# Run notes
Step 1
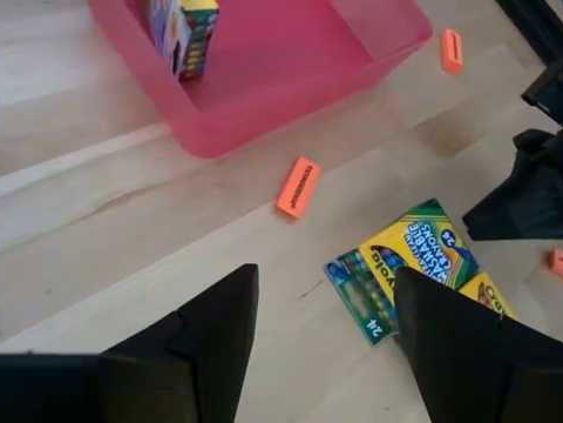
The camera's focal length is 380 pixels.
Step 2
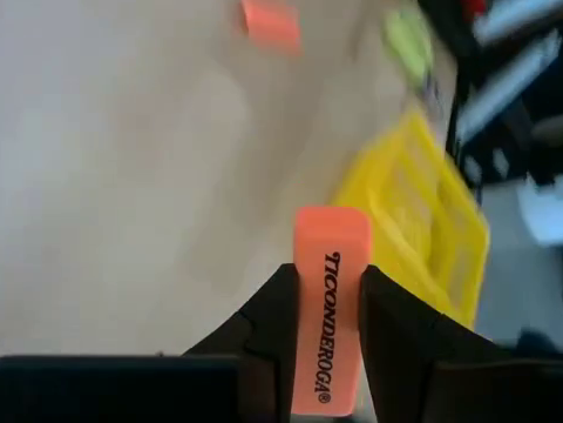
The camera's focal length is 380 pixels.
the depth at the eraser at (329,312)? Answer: 10.0cm
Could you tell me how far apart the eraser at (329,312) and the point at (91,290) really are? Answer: 13.8cm
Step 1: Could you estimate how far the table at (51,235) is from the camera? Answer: 24.1cm
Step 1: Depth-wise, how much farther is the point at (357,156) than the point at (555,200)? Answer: 9.2cm
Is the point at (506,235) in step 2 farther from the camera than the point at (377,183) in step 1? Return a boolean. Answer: true
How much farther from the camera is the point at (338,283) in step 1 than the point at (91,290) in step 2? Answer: 11.1cm
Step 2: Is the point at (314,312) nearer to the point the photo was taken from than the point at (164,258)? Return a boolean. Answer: true
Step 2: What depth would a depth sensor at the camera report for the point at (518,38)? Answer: 48.4cm
